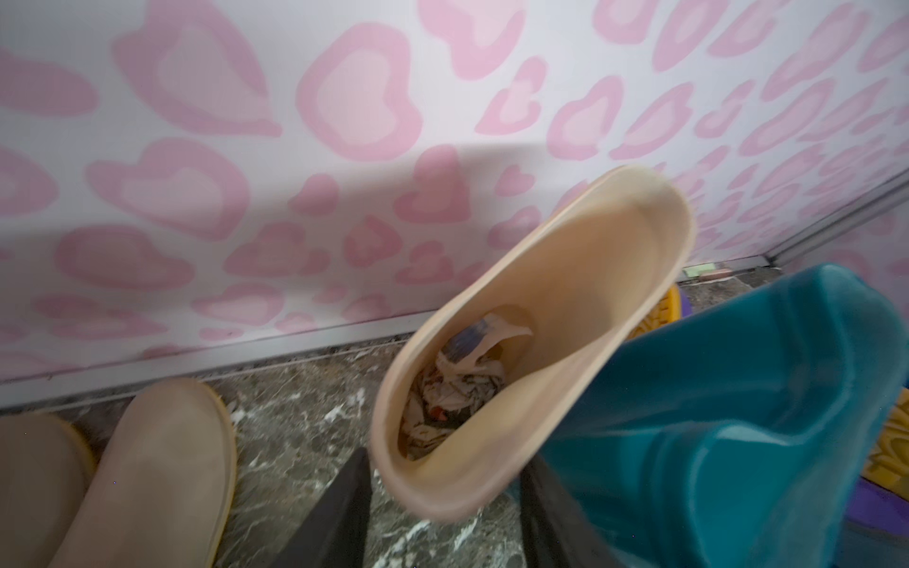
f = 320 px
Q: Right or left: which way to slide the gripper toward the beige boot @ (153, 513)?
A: Left.
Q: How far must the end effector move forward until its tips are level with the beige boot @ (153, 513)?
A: About 63 mm.
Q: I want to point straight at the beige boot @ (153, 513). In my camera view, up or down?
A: Down.
